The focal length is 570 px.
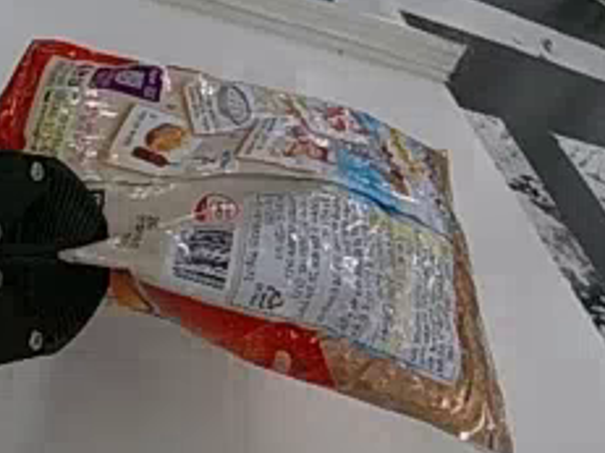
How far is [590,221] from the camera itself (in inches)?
91.44

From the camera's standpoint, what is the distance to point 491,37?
3345 millimetres

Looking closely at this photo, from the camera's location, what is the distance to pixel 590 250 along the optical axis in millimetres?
2157

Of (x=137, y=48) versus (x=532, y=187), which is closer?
(x=137, y=48)

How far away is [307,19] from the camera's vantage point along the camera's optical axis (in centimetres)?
59.0

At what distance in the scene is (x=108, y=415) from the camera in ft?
0.846

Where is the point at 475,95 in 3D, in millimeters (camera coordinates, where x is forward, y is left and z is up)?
(2681, -793, 604)

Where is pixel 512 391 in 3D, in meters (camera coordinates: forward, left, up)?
(0.378, -0.139, -0.110)

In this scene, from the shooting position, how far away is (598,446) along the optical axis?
376mm

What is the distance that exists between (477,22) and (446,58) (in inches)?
121.85

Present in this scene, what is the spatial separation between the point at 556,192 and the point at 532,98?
812 millimetres

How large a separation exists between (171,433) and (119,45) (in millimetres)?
331

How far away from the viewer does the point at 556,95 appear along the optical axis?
3.145m

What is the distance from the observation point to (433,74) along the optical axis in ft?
2.191

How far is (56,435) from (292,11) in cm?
46.8

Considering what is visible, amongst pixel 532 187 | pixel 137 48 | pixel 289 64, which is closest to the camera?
pixel 137 48

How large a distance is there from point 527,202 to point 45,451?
7.211ft

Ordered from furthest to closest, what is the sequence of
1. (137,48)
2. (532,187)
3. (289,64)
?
(532,187), (289,64), (137,48)

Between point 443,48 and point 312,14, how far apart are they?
0.163m

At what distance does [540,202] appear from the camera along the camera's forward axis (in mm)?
2248

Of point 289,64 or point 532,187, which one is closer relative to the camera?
point 289,64

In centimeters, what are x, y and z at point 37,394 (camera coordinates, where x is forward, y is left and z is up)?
(25.2, 12.1, -7.7)
